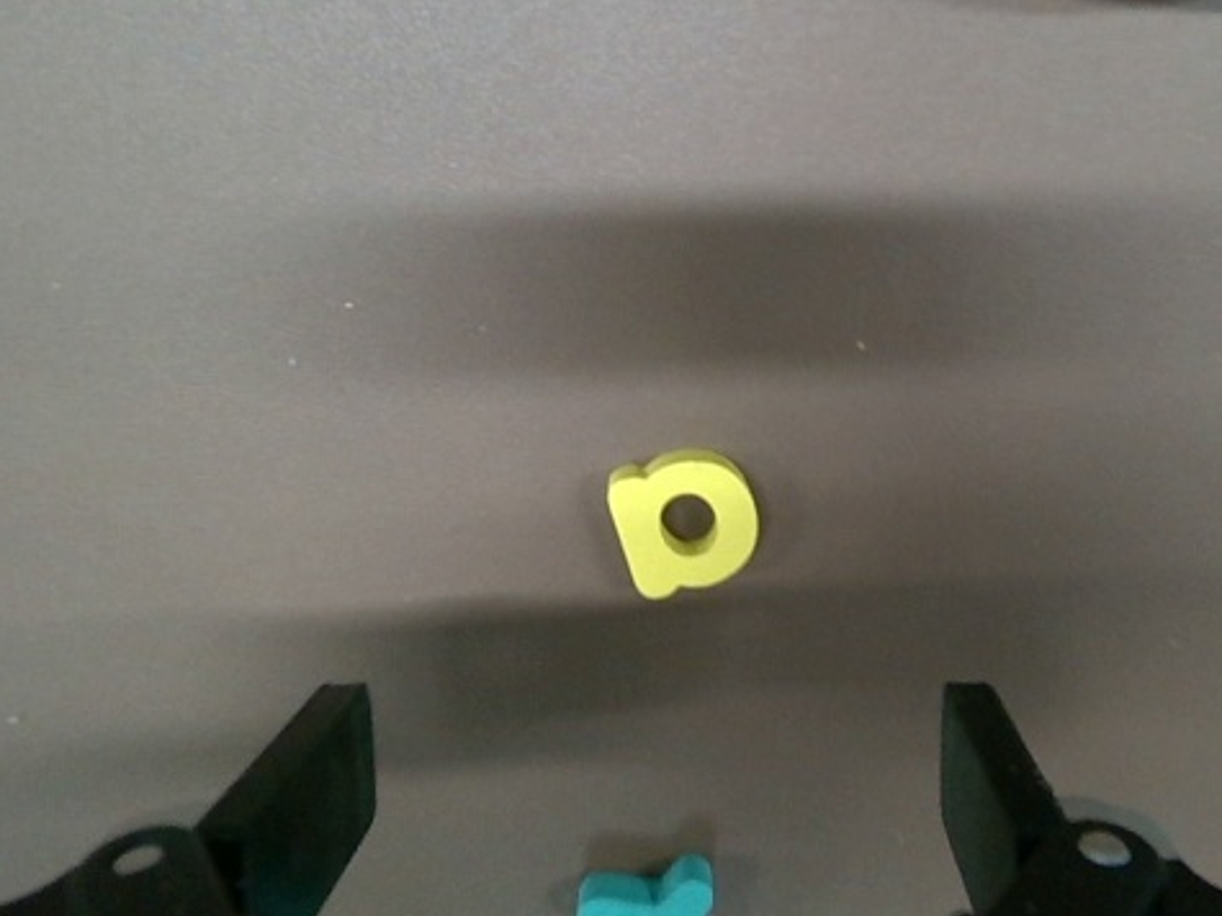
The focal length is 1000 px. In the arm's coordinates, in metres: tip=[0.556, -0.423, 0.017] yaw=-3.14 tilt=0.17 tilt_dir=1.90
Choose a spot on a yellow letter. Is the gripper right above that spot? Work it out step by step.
Yellow letter: at (665, 564)
Spot straight below the gripper: (658, 620)
Offset right in the picture ≈ 0.002 m
Offset up in the picture ≈ 0.014 m
Picture right, in the arm's axes = (cos(yaw), sin(yaw)) = (cos(-3.14), sin(-3.14)) = (-1.000, -0.002)
Picture up, in the arm's axes = (-sin(yaw), cos(yaw)) = (0.002, -1.000)
Move = offset right × picture right + offset up × picture up = 0.002 × (-1.000, -0.002) + 0.014 × (0.002, -1.000) = (-0.002, -0.014) m
New position = tip + move = (0.556, -0.423) + (-0.002, -0.014) = (0.554, -0.437) m
Distance to move = √((-0.002)² + (-0.014)²) = 0.014 m
Lined up (within 0.02 m)? 0.014 < 0.02, so yes
